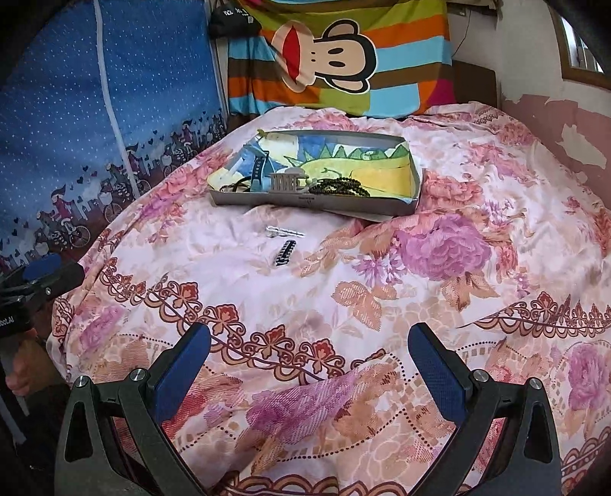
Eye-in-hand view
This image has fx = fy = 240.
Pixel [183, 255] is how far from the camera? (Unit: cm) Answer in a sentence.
Looking through the camera, pixel [183, 255] is about 30.3 centimeters away.
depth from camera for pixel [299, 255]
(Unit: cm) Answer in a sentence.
From where the picture was taken, pixel [299, 255] is about 29.8 centimeters away.
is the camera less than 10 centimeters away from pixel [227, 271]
No
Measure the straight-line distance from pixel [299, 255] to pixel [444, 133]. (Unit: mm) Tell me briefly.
Straight-line distance, pixel [299, 255] to pixel [444, 133]: 829 millimeters.
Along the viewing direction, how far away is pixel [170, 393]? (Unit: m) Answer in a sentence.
The depth of pixel [170, 393] is 0.063 meters.
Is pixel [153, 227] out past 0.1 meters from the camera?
Yes
